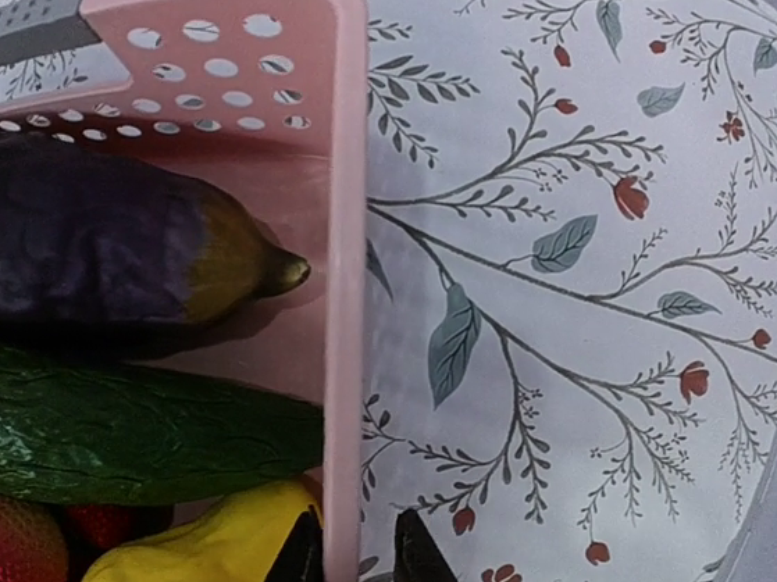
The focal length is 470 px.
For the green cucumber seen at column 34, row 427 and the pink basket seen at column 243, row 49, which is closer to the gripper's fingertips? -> The green cucumber
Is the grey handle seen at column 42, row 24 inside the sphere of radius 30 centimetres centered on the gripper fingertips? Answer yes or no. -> Yes
